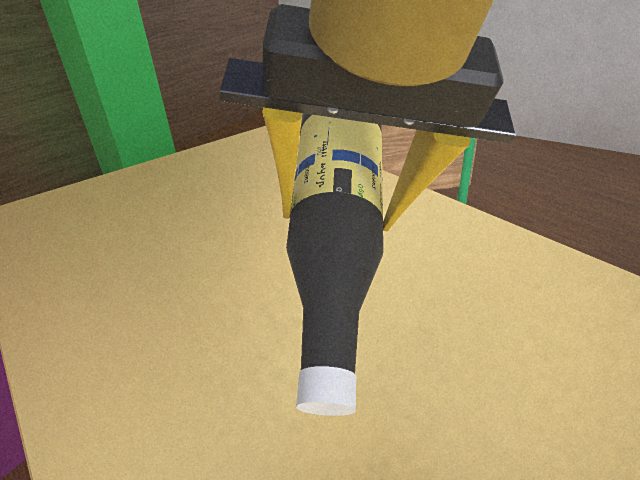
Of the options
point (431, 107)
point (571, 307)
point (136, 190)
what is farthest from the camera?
point (136, 190)

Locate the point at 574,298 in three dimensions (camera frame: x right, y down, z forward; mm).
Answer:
(293, 67, 501)

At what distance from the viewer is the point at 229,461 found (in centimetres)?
36.3

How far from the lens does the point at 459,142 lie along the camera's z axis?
0.197 meters

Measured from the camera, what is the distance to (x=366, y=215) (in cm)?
25.5

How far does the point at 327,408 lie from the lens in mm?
217

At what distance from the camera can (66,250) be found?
0.645m

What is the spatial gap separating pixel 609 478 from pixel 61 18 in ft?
8.070

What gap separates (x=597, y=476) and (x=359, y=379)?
20.2 cm

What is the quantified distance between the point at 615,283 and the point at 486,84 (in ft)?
1.523

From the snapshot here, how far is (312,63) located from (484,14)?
62mm

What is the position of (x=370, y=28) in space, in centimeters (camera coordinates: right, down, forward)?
(1.6, -6.8, 14.0)

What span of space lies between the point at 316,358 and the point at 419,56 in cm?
14.6

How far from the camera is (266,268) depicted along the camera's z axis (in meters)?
0.581

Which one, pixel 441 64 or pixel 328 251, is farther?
pixel 328 251

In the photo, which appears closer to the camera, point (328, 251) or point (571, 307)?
point (328, 251)

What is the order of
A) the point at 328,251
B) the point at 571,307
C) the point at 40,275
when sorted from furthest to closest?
the point at 40,275, the point at 571,307, the point at 328,251

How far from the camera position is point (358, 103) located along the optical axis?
182mm

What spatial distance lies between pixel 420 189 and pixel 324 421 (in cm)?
25.1

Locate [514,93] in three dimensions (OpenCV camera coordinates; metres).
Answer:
(1.274, -0.960, 2.854)

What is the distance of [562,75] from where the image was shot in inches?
104.23

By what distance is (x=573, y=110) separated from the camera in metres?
2.703
